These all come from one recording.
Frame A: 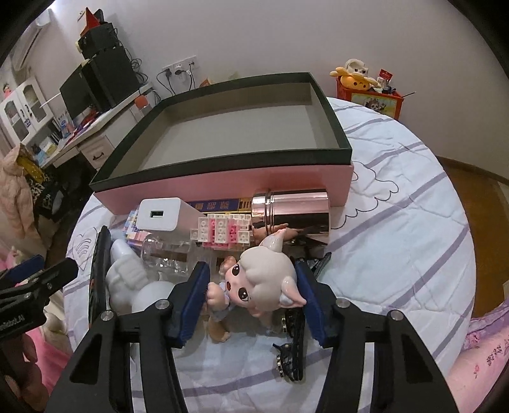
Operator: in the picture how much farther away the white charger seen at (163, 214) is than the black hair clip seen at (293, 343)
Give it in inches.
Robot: 1.0
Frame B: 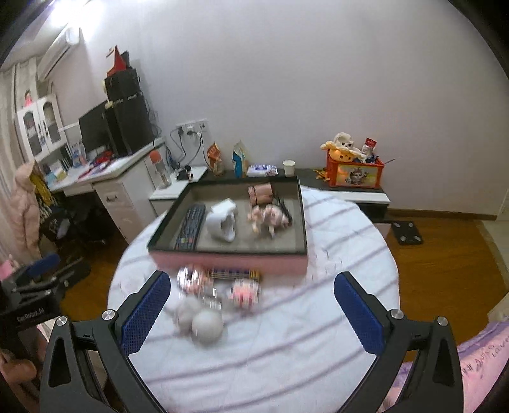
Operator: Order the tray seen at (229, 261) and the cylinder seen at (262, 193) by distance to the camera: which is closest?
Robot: tray
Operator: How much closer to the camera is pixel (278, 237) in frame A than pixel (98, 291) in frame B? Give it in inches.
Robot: 40.1
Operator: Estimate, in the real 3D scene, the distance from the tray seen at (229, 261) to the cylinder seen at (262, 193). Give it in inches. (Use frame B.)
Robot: 7.5
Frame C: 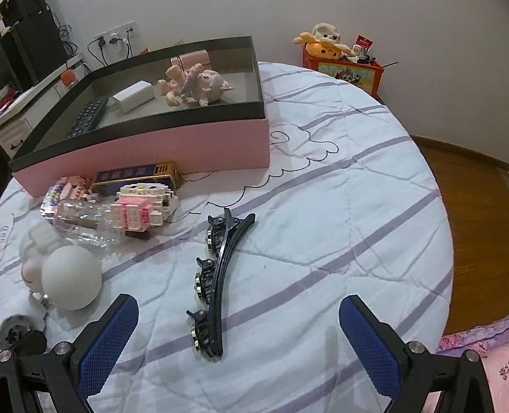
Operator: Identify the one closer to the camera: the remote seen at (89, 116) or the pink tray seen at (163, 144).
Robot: pink tray
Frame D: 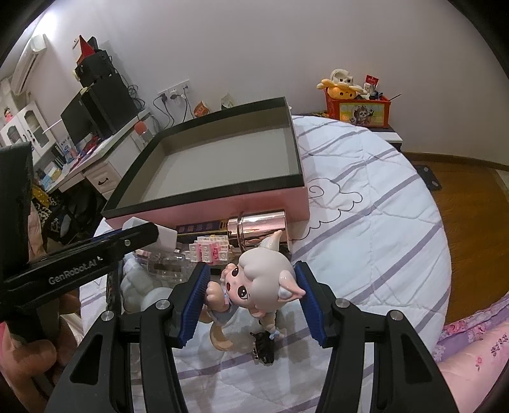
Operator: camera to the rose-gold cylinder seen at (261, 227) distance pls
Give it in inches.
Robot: 6.4
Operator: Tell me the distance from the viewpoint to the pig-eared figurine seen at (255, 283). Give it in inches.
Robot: 3.9
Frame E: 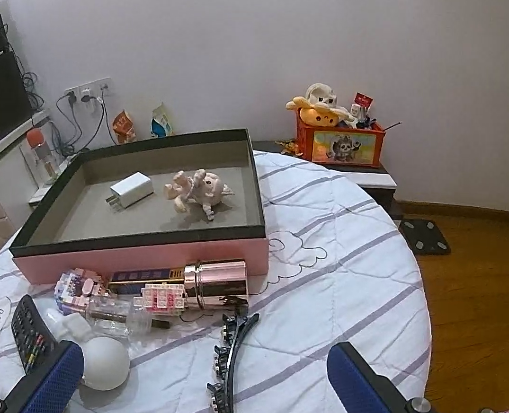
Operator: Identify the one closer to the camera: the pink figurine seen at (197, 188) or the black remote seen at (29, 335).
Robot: black remote
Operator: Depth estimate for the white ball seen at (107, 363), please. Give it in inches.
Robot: 6.7
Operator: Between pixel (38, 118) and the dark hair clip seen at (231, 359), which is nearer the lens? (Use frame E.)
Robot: dark hair clip seen at (231, 359)
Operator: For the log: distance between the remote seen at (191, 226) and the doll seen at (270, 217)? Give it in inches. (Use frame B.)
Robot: 6.7
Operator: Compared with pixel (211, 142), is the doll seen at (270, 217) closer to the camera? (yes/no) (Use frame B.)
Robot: yes
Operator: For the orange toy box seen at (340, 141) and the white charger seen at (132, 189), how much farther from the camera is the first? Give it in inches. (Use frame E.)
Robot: 27.2
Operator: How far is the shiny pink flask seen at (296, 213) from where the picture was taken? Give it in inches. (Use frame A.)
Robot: 4.8
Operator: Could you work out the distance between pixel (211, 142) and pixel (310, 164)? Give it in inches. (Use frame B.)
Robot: 27.1
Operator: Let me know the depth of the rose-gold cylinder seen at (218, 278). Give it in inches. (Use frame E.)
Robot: 9.1
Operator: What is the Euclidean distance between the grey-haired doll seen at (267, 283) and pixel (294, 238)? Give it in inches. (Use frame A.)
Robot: 1.6
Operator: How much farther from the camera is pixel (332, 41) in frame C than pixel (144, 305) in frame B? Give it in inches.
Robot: 25.1
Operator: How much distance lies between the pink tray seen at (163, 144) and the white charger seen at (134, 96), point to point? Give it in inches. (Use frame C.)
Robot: 6.5
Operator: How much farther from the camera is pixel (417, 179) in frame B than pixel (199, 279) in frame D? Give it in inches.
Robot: 39.7
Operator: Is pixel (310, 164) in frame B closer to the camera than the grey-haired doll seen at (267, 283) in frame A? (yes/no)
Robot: no
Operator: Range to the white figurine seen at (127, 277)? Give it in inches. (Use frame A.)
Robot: 4.4
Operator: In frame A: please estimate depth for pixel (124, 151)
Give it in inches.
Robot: 9.3
